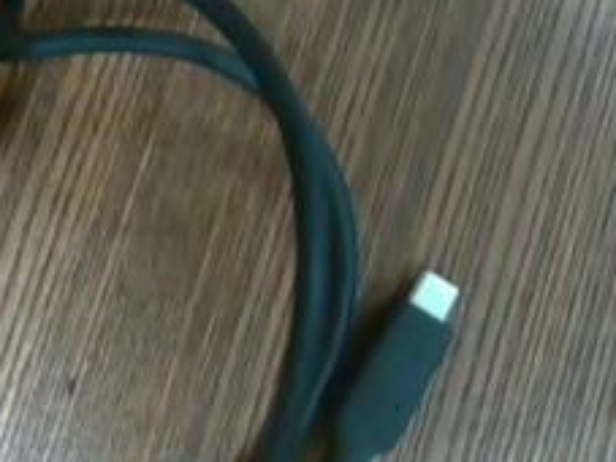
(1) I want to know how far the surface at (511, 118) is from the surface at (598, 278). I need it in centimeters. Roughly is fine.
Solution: 3 cm
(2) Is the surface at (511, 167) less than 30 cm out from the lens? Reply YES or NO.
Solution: YES
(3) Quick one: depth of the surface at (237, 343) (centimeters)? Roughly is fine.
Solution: 15 cm
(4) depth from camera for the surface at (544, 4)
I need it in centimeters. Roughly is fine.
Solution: 16 cm
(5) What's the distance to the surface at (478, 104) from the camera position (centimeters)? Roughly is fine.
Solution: 15 cm
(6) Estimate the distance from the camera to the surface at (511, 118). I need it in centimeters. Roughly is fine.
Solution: 15 cm
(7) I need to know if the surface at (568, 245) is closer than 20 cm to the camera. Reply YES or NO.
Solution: YES
